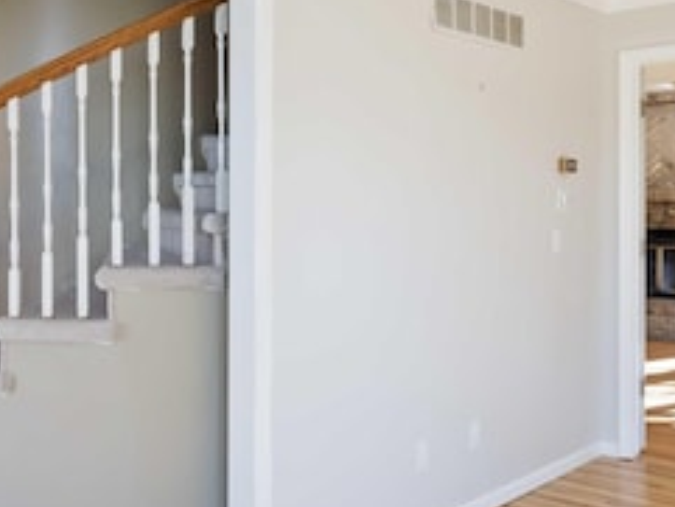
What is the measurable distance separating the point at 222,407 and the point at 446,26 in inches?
72.7

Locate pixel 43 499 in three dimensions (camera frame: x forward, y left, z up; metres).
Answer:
(2.83, 1.03, -0.86)

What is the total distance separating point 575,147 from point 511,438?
1.56 meters

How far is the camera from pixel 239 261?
9.09 ft

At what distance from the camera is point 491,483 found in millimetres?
4095

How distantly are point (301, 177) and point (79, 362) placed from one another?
3.26 feet

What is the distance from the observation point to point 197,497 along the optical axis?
2993 millimetres

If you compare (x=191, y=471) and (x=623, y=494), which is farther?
(x=623, y=494)

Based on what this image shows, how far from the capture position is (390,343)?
3395 millimetres

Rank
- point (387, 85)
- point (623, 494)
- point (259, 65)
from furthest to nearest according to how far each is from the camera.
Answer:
point (623, 494)
point (387, 85)
point (259, 65)

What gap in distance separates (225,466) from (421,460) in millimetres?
928

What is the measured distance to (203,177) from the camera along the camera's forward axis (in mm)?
3677

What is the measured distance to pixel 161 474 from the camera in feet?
9.62

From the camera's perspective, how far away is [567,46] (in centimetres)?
461

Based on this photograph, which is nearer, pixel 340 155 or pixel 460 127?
pixel 340 155

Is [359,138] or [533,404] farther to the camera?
[533,404]

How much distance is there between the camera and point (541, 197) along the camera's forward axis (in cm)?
444

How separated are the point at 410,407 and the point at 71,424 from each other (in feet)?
4.53

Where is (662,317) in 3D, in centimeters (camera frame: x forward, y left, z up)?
(924, -309, -62)

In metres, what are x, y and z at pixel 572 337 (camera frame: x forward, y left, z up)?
(4.78, -1.17, -0.43)

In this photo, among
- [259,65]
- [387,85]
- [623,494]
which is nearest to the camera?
[259,65]

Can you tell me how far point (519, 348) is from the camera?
4302 millimetres

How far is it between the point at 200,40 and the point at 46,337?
230 centimetres
